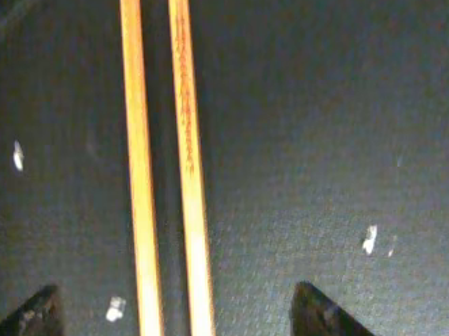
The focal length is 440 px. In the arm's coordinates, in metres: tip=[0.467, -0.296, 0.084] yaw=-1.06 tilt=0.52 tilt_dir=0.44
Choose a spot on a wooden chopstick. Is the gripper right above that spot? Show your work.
Wooden chopstick: at (130, 0)
Spot straight below the gripper: (170, 246)
Gap right in the image ≈ -0.017 m
Gap up in the image ≈ 0.100 m
Image right, in the arm's axes = (cos(yaw), sin(yaw)) = (cos(-1.06), sin(-1.06)) = (0.489, -0.872)
Image up, in the arm's axes = (-sin(yaw), cos(yaw)) = (0.872, 0.489)
Move = gap right × image right + gap up × image up = -0.017 × (0.489, -0.872) + 0.100 × (0.872, 0.489) = (0.079, 0.064) m
New position = tip + move = (0.467, -0.296) + (0.079, 0.064) = (0.546, -0.232) m
Length of the move = √(0.079² + 0.064²) = 0.102 m
Lined up (within 0.02 m)? 0.102 ≥ 0.02, so no
